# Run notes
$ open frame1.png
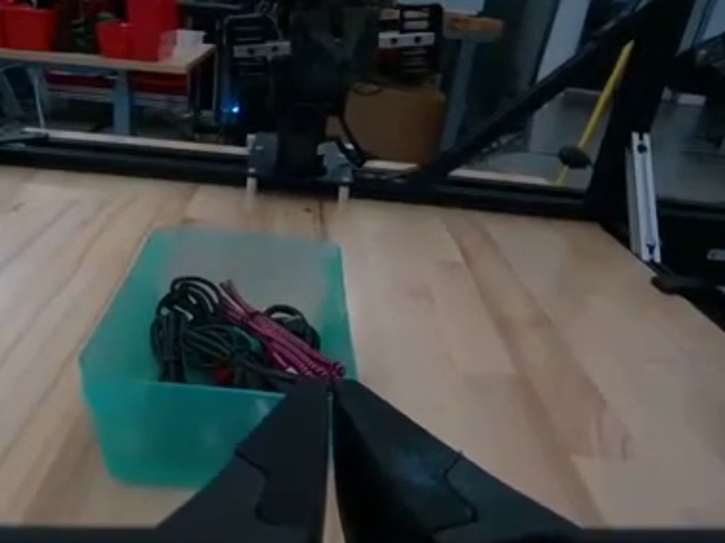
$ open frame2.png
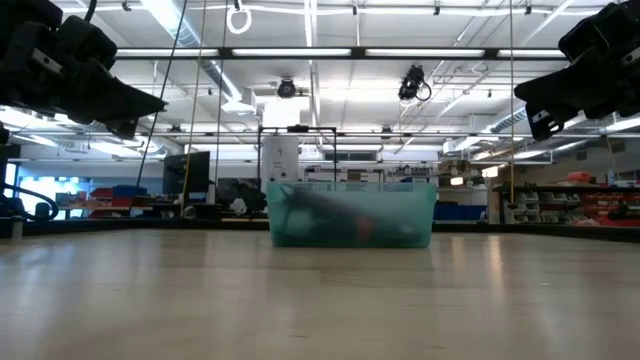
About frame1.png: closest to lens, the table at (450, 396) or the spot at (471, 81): The table at (450, 396).
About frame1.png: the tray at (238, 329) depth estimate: 14 in.
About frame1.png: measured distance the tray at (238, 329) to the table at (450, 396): 6 in.
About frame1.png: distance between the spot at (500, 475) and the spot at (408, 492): 12 in.
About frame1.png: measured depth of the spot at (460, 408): 15 in.
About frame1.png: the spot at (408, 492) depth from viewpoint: 3 in.
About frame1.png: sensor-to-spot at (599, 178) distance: 30 in.
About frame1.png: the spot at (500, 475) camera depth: 13 in.
